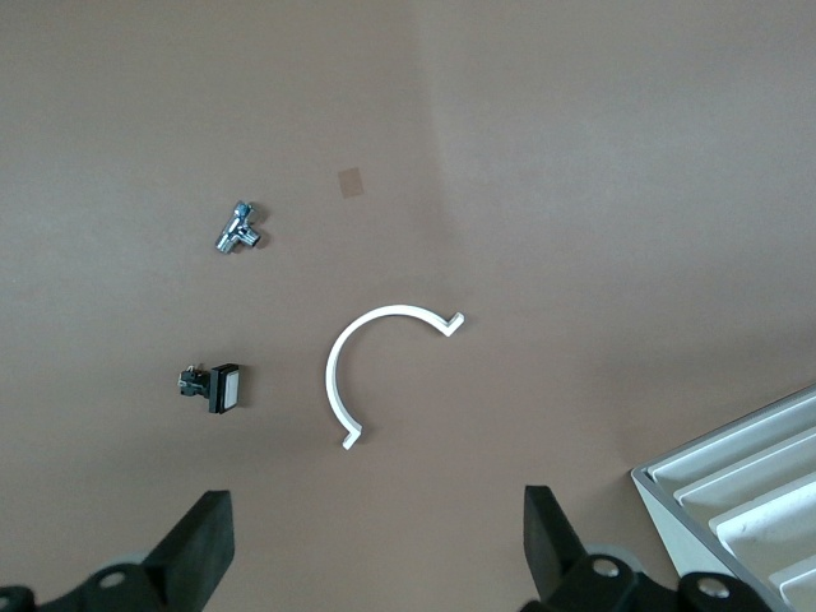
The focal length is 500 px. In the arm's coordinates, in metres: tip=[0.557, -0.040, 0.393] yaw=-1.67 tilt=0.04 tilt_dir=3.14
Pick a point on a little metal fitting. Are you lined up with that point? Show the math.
Little metal fitting: pixel (239, 226)
Going straight down, the gripper lands at: (402, 322)
Gap right in the picture ≈ -0.174 m
Gap up in the picture ≈ 0.110 m
Picture right, in the arm's axes = (cos(yaw), sin(yaw)) = (cos(-1.67), sin(-1.67)) = (-0.099, -0.995)
Picture up, in the arm's axes = (-sin(yaw), cos(yaw)) = (0.995, -0.099)
Move = gap right × picture right + gap up × picture up = -0.174 × (-0.099, -0.995) + 0.110 × (0.995, -0.099) = (0.127, 0.162) m
Goal = tip + move = (0.557, -0.040) + (0.127, 0.162) = (0.684, 0.122) m
Distance to move = √(0.127² + 0.162²) = 0.206 m
Lined up (within 0.02 m)? 0.206 ≥ 0.02, so no
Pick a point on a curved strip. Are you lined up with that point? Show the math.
Curved strip: pixel (389, 311)
Going straight down, the gripper lands at: (402, 322)
Gap right in the picture ≈ -0.013 m
Gap up in the picture ≈ 0.014 m
Picture right, in the arm's axes = (cos(yaw), sin(yaw)) = (cos(-1.67), sin(-1.67)) = (-0.099, -0.995)
Picture up, in the arm's axes = (-sin(yaw), cos(yaw)) = (0.995, -0.099)
Move = gap right × picture right + gap up × picture up = -0.013 × (-0.099, -0.995) + 0.014 × (0.995, -0.099) = (0.015, 0.012) m
Goal = tip + move = (0.557, -0.040) + (0.015, 0.012) = (0.572, -0.028) m
Distance to move = √(0.015² + 0.012²) = 0.019 m
Lined up (within 0.02 m)? 0.019 < 0.02, so yes
